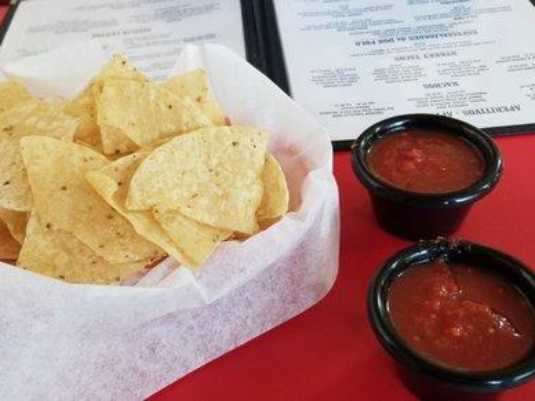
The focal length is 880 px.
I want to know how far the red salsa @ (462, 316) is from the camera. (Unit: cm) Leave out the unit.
33.4
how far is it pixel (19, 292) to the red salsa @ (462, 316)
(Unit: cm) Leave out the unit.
16.9
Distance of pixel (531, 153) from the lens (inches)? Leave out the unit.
18.0
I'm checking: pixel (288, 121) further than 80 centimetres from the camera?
no
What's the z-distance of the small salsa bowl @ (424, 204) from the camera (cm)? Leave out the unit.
38.6
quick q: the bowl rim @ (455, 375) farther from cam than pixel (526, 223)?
no
